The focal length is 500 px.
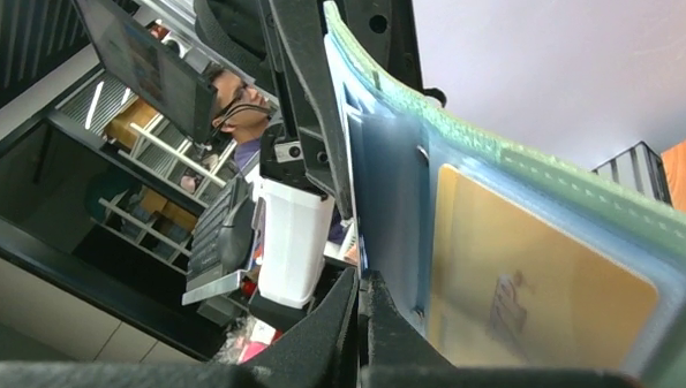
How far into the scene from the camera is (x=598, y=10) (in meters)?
0.552

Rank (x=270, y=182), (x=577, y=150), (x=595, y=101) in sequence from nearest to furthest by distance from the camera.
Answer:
(x=270, y=182) → (x=595, y=101) → (x=577, y=150)

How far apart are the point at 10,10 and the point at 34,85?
2.593ft

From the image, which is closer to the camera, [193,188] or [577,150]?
[577,150]

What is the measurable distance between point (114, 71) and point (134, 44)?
22.3cm

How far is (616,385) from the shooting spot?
3.1cm

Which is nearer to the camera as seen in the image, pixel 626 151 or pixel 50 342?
pixel 626 151

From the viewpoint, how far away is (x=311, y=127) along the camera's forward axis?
0.238 metres

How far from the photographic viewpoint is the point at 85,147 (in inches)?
175.40

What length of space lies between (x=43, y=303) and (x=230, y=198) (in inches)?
147.50

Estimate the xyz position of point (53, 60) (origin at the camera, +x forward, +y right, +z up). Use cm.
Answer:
(432.8, -237.7, 110.0)

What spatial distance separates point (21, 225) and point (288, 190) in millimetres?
4361

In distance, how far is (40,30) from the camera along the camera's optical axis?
13.017 feet

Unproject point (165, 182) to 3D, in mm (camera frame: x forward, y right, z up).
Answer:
(4451, -1531, 96)

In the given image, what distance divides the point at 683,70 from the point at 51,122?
467.6 cm

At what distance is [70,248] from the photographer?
13.680ft

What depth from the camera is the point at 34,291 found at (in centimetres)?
373.6

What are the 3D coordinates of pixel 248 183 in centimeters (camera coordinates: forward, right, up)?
(71.9, -13.2, 1.4)

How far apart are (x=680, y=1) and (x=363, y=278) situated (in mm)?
580

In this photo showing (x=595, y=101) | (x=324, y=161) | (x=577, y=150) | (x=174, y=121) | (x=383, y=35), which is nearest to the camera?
(x=383, y=35)

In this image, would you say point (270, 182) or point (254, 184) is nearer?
point (270, 182)

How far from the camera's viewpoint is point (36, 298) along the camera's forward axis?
3.755 m

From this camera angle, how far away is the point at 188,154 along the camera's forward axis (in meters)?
4.422
